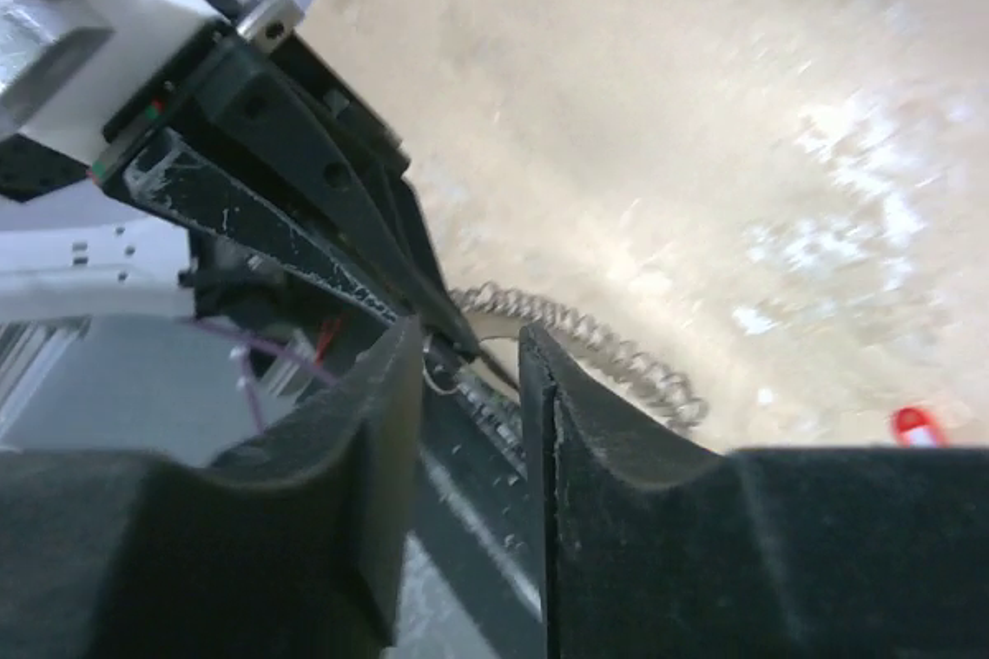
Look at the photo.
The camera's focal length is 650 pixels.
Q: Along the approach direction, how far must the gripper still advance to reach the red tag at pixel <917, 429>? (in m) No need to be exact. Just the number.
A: 0.07
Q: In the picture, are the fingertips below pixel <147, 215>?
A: yes
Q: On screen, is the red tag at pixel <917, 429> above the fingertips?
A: no
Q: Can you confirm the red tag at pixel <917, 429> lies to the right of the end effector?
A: yes
